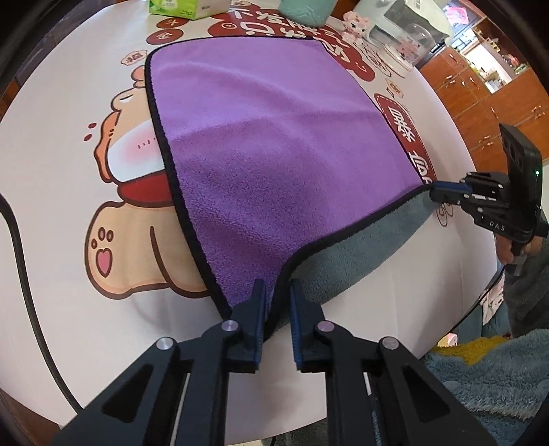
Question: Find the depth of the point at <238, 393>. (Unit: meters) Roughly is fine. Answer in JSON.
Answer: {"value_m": 0.12}

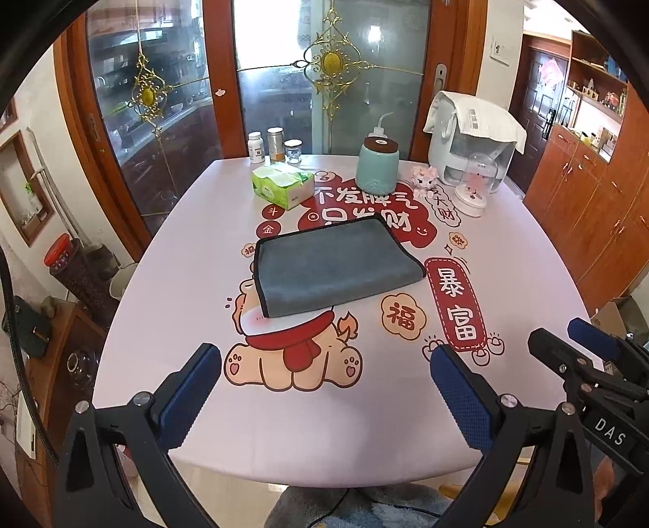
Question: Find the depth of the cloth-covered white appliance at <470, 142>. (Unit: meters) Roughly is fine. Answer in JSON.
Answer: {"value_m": 0.56}

